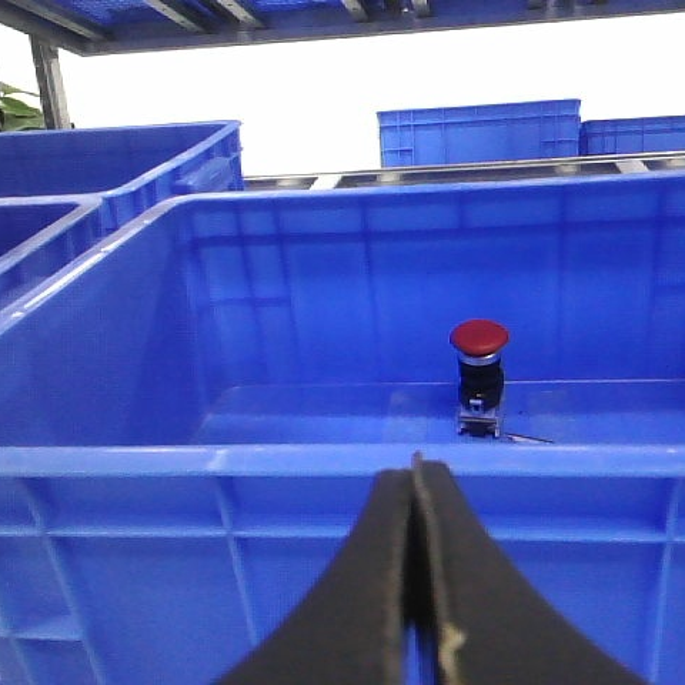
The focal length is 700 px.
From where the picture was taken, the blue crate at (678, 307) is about 50.9 cm away.
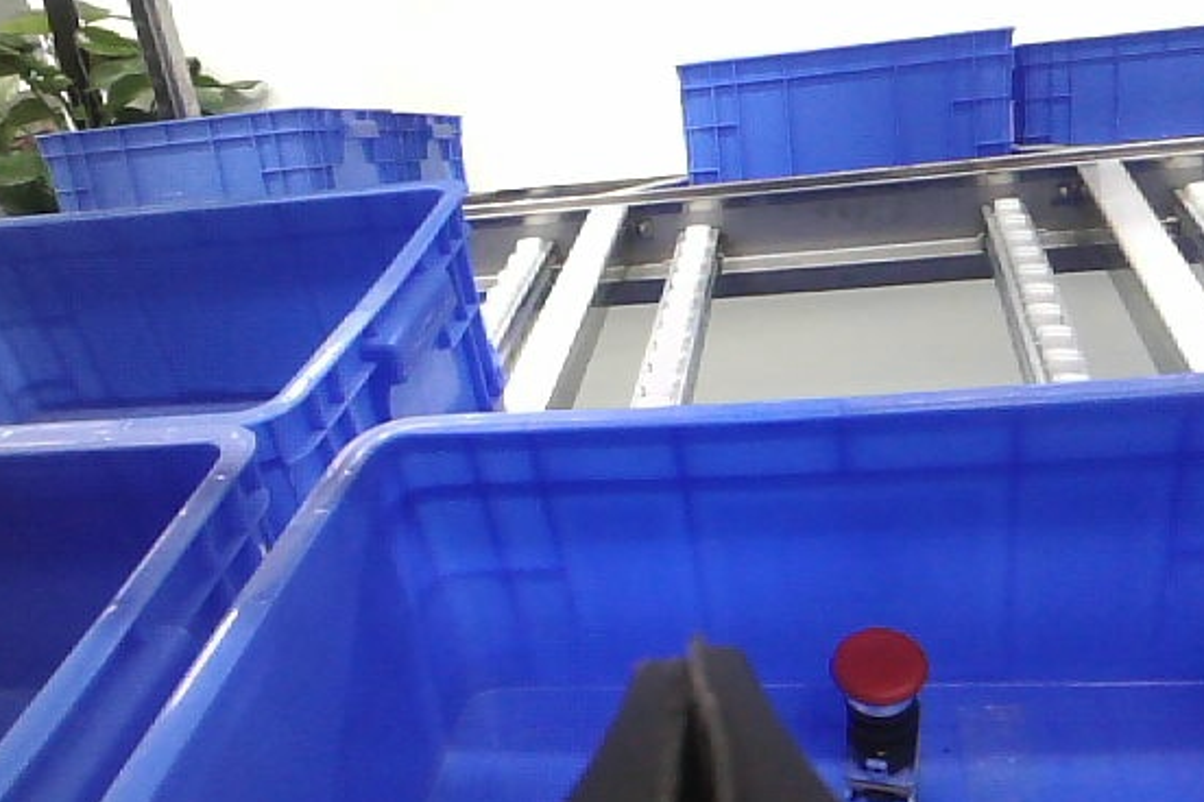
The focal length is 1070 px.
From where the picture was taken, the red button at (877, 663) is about 43.7 cm away.
